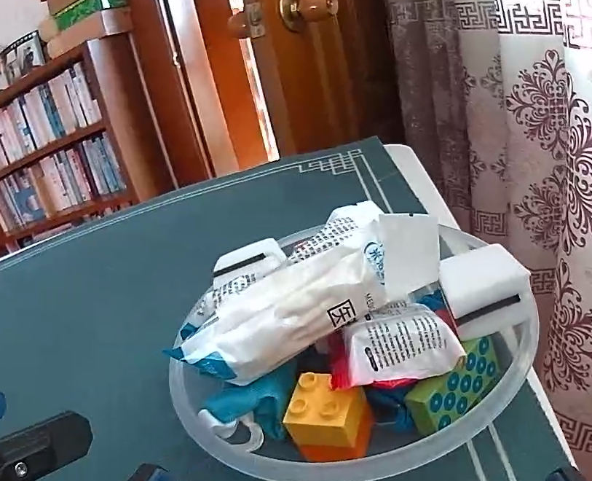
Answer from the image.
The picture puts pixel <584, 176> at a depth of 27.8cm.
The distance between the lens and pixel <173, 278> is 43.2cm.
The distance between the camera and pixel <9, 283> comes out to 57.9cm.
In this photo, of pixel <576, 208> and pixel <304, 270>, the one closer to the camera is pixel <304, 270>.
